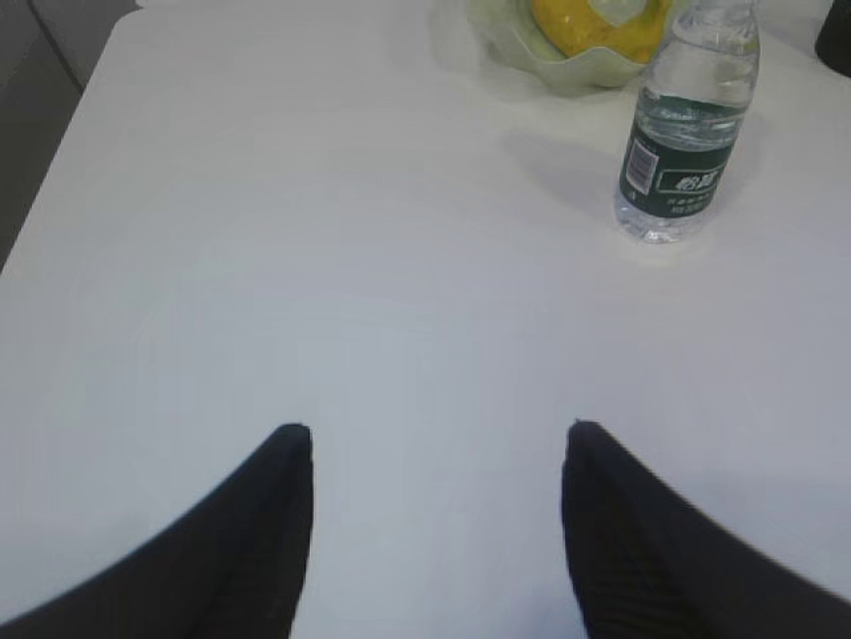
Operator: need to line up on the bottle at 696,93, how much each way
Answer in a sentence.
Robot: Go 13.7cm to the right and 4.9cm up.
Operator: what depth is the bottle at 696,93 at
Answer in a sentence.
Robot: It's about 34.4cm away.
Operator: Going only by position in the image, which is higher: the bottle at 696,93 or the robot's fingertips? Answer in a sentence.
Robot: The bottle at 696,93 is higher in the image.
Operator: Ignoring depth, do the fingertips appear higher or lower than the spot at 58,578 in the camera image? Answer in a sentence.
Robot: The fingertips are higher in the camera image.
